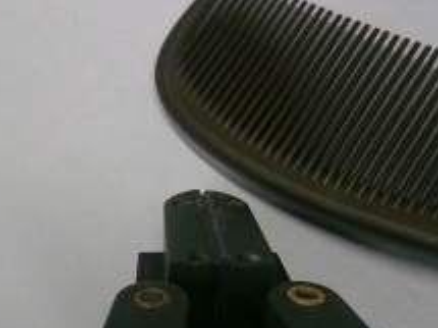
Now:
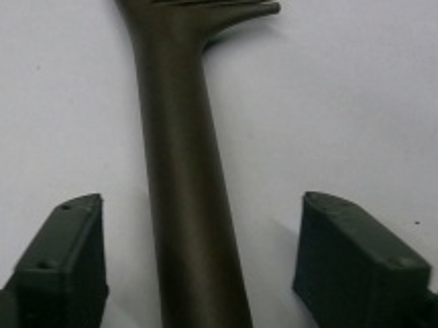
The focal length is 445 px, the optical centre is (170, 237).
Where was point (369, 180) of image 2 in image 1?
out of view
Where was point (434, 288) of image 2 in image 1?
on the gripper
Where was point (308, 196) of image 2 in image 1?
on the gripper
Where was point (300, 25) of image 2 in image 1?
out of view
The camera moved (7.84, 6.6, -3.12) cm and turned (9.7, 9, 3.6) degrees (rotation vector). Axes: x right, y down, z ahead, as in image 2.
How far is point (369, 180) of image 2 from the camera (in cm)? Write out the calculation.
Match in image 1: out of view, so can't triangulate
Estimated depth ≈ 11.3 cm
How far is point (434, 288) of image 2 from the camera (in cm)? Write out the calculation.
Match in image 1: it moves with the camera, so can't triangulate
Estimated depth ≈ 10.3 cm
